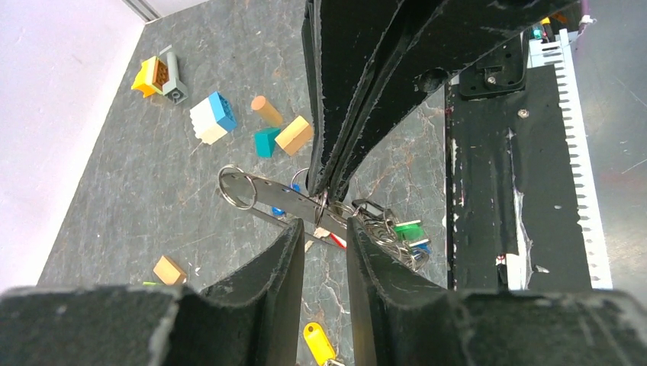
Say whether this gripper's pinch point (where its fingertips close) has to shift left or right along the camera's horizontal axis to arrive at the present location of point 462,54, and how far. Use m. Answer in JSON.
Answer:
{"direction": "right", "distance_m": 0.036}

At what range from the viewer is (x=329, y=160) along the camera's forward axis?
0.13 metres

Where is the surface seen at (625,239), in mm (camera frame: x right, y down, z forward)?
(261, 48, 287)

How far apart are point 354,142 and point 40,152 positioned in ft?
2.50

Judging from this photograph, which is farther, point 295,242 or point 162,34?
point 162,34

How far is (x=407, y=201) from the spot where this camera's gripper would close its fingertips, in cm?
24.8

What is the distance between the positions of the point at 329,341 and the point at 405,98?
0.32 metres

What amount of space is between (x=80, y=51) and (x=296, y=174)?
610 millimetres

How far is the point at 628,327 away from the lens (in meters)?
0.03

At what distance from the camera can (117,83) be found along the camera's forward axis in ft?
2.46

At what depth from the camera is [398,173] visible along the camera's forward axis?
0.40 m

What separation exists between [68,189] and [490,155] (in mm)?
762

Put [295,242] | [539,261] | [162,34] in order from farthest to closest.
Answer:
1. [162,34]
2. [539,261]
3. [295,242]

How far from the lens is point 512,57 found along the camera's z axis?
386 mm

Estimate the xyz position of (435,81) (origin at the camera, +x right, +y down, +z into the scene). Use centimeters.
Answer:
(3.0, -2.9, 9.4)

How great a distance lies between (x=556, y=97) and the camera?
1.162ft

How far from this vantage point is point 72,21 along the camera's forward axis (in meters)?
0.68

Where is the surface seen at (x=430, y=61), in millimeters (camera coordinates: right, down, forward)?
(27, -32, 86)

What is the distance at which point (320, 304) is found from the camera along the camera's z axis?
14.67 inches

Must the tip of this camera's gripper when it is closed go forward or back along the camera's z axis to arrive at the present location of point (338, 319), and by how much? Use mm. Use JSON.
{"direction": "forward", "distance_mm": 209}

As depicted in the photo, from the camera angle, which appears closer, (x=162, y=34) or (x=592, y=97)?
(x=592, y=97)

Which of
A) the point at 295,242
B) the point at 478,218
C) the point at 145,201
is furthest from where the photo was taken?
the point at 145,201

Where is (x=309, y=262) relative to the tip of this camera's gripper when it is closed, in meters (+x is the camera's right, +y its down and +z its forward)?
(-0.021, 0.076, 0.248)

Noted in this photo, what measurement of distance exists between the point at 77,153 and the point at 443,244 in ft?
2.43

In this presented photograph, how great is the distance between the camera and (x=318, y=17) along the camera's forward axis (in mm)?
80

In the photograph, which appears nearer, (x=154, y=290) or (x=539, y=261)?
(x=154, y=290)

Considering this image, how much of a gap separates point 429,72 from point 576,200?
0.31 meters
